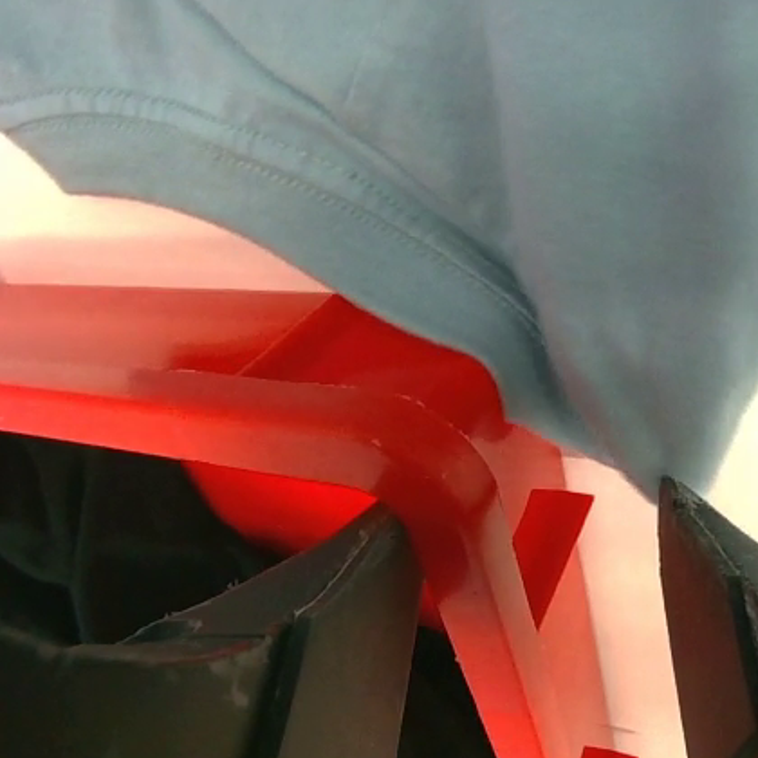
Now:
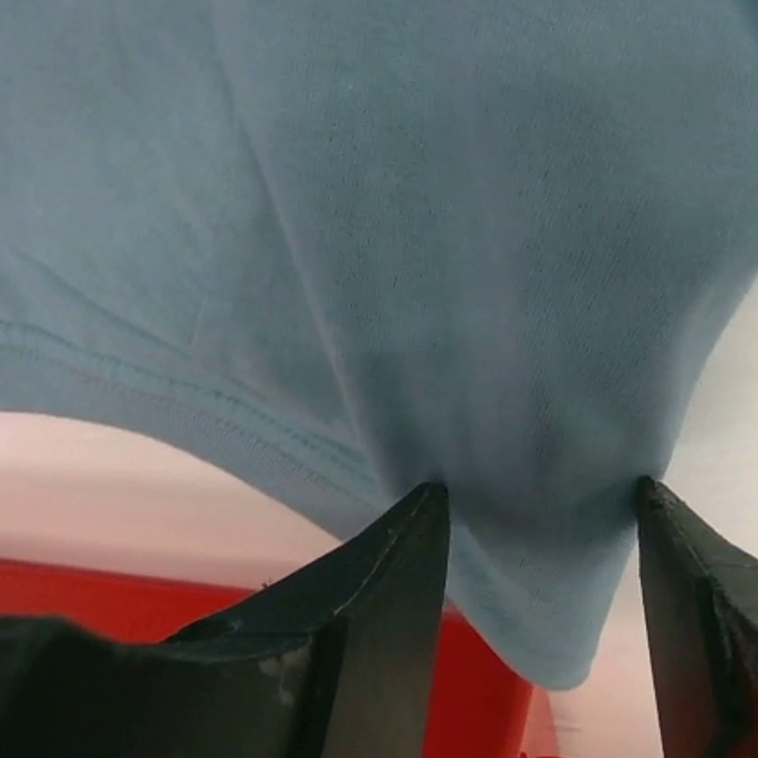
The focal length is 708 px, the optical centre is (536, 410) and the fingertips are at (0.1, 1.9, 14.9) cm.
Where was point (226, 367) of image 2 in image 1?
[373, 133]
